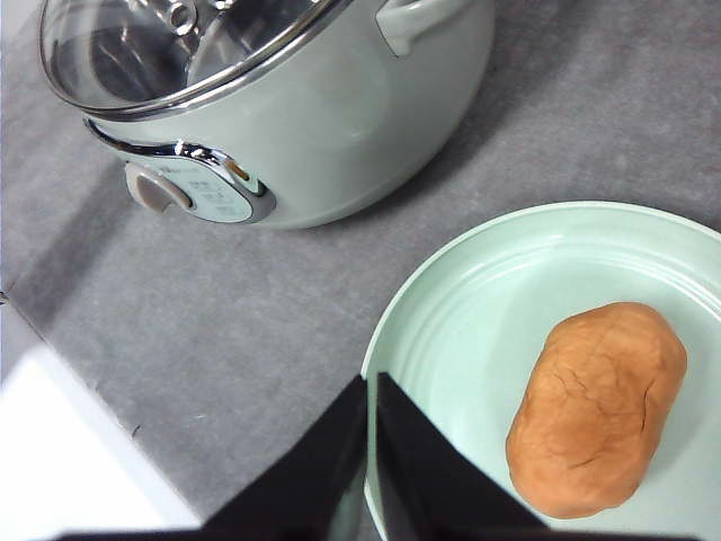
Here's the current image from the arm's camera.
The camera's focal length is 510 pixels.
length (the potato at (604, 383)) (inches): 3.4
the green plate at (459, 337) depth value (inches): 10.6
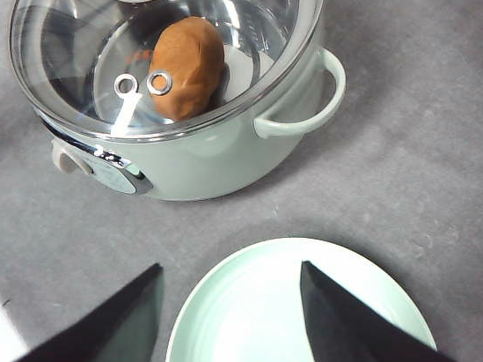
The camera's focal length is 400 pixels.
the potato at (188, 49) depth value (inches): 12.5
